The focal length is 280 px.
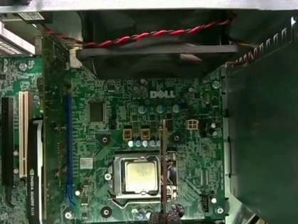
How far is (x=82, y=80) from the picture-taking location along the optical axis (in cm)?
29.7

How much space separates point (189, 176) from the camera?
11.68 inches

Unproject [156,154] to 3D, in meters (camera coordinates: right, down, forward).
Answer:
(0.008, 0.044, 0.292)

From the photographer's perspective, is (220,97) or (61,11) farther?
(220,97)

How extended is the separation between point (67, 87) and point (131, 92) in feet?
0.217

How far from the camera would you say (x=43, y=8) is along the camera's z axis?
141 mm

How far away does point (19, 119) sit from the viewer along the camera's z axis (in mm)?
283

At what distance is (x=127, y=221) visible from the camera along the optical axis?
0.959 ft

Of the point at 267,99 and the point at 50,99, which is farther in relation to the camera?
the point at 50,99

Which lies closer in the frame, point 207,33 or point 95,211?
point 207,33

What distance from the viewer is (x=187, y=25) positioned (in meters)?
0.156

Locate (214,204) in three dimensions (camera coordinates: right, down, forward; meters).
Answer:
(0.069, 0.098, 0.296)

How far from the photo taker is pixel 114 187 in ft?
0.948

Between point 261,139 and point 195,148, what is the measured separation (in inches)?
3.37

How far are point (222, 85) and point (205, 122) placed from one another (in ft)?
0.148

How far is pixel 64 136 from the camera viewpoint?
0.271 m

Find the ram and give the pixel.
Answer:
(164, 160)

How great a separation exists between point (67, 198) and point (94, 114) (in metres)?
0.088
